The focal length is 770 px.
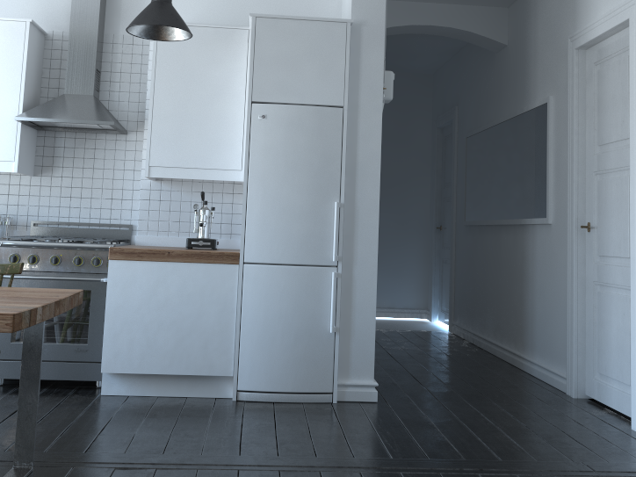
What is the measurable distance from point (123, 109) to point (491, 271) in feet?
11.9

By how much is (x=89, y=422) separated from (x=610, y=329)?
3.11m

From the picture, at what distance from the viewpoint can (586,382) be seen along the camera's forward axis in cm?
525

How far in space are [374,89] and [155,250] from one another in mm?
1697

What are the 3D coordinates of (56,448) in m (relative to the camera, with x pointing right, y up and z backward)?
(-1.18, -0.94, -3.65)

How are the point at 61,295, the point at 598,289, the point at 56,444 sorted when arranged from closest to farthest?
1. the point at 61,295
2. the point at 56,444
3. the point at 598,289

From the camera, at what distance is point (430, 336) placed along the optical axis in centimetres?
810

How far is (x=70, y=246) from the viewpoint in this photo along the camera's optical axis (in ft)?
15.9

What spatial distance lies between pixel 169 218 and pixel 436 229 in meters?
4.72

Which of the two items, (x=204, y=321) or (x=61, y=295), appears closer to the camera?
(x=61, y=295)

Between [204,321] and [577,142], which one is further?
[577,142]

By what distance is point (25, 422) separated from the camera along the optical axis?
331cm

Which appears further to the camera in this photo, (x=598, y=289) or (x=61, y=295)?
(x=598, y=289)

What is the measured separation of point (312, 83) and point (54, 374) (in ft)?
7.83

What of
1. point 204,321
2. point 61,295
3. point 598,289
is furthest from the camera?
point 598,289

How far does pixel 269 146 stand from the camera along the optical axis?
475 centimetres

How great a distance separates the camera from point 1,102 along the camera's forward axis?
16.7ft

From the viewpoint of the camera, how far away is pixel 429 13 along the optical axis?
22.1 ft

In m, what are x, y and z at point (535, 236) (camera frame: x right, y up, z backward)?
(1.69, 0.02, -6.06)

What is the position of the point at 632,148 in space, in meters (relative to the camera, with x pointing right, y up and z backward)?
(1.81, 0.52, -4.43)

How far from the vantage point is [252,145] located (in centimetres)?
475

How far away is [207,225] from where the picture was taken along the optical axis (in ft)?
16.9

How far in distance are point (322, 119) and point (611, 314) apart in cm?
216
